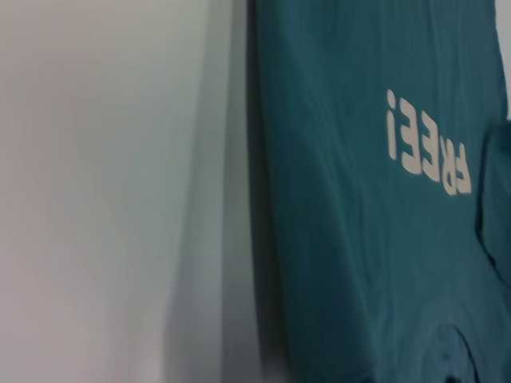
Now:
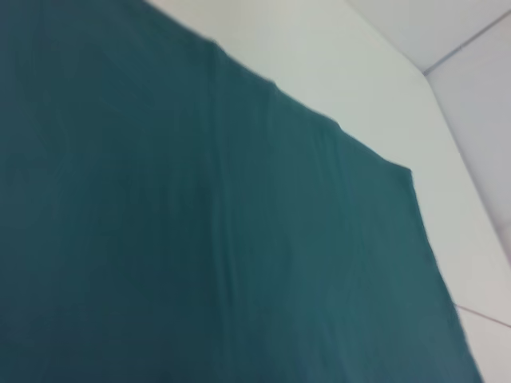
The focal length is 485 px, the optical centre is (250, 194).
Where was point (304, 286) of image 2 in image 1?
out of view
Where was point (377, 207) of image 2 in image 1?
out of view
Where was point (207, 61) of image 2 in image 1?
out of view
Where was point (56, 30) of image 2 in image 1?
out of view
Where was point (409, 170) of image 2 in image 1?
out of view
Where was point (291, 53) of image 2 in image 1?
out of view
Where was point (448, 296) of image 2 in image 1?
out of view
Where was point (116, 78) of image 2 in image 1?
out of view
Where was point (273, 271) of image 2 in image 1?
out of view
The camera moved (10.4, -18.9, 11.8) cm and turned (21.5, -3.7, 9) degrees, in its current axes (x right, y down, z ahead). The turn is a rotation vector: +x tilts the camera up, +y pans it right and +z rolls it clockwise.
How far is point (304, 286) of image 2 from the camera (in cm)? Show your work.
Match in image 1: out of view, so can't triangulate
Depth by eye ≈ 39.0 cm
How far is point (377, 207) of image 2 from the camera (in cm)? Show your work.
Match in image 1: out of view, so can't triangulate
Depth by eye ≈ 55.9 cm
